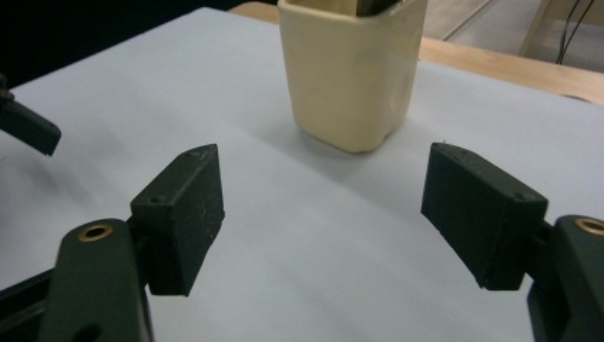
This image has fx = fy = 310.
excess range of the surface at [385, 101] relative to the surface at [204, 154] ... 13 cm
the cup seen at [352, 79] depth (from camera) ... 20 cm
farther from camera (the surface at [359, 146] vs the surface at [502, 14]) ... the surface at [502, 14]
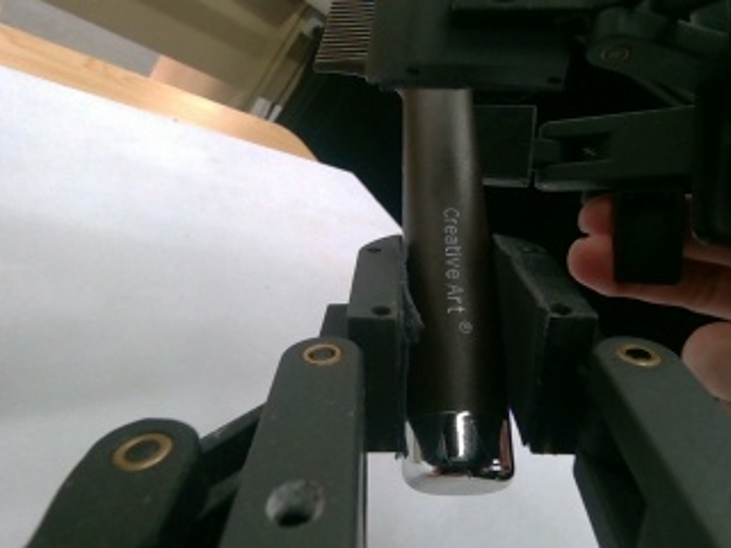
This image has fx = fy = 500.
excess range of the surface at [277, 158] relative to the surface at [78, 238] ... 19 cm
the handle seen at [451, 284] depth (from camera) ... 9 cm
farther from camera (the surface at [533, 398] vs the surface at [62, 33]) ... the surface at [62, 33]
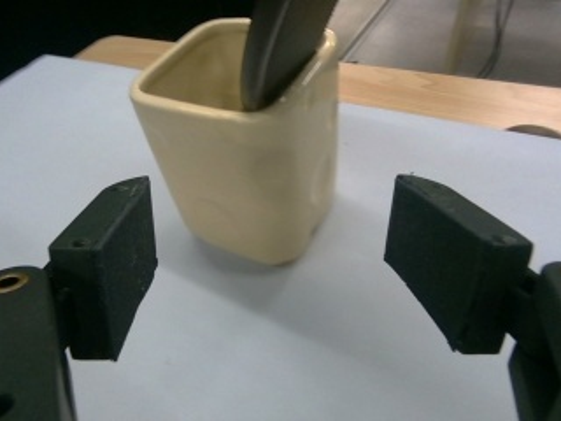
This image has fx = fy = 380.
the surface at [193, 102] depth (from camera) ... 22 cm
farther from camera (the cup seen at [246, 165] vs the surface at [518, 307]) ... the cup seen at [246, 165]
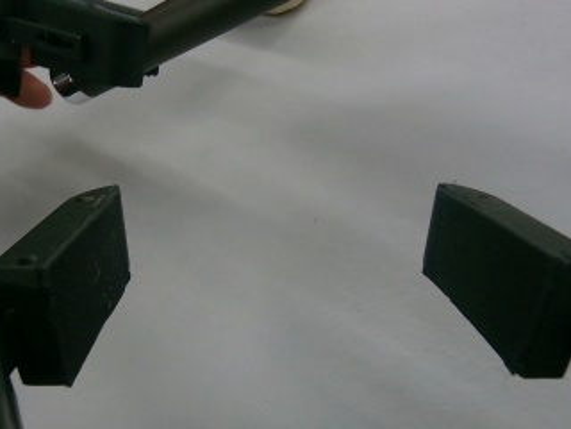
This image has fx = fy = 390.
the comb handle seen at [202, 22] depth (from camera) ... 14 cm
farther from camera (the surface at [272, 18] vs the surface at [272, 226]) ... the surface at [272, 18]
